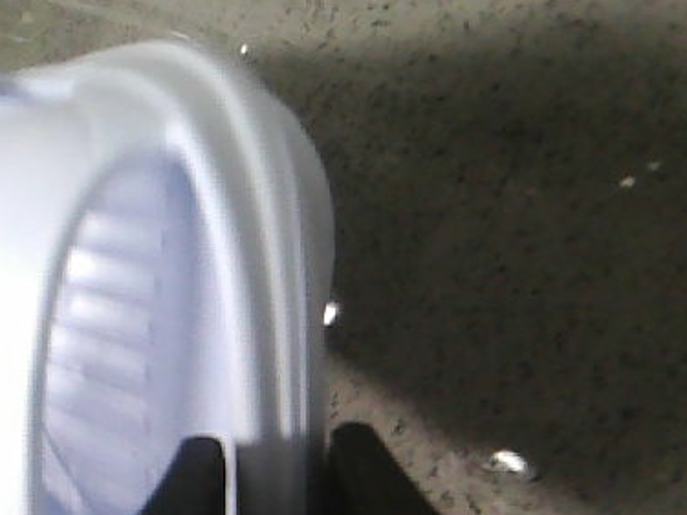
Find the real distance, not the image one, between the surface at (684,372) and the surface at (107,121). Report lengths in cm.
12.9 cm

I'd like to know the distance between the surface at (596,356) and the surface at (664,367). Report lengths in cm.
1.7 cm

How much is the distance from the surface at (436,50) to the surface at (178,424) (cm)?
15.9 cm

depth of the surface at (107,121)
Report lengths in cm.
16.8 cm

